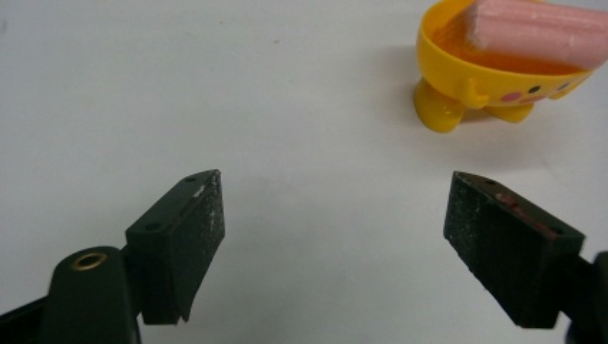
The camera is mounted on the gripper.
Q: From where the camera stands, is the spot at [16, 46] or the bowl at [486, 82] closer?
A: Pretty sure it's the bowl at [486, 82].
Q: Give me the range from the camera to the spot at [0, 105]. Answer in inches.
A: Maybe 7 inches.
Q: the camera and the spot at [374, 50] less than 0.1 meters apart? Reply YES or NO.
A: NO
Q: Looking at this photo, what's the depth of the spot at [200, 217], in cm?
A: I'd estimate 8 centimeters.
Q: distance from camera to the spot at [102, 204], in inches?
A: About 6 inches.
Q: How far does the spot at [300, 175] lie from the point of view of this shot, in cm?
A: 17 centimeters.
